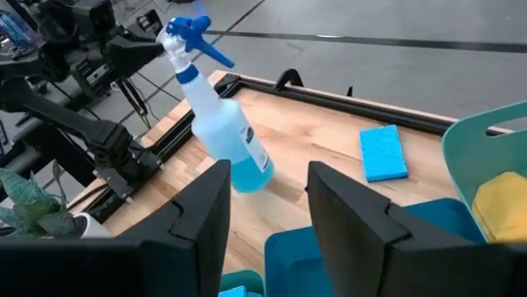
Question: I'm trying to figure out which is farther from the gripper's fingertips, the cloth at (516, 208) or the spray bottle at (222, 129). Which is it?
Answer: The cloth.

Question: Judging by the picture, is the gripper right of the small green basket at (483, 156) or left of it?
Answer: Left.

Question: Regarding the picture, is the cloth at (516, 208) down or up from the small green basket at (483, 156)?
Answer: Down.

